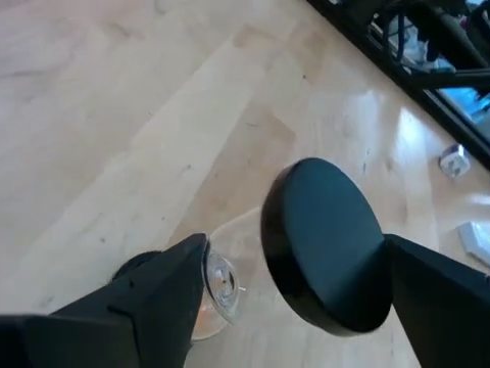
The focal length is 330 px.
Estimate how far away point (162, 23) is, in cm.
25.3
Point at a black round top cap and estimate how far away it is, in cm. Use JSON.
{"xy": [326, 245], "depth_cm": 8.6}
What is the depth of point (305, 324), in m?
0.190
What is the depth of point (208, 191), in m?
0.198
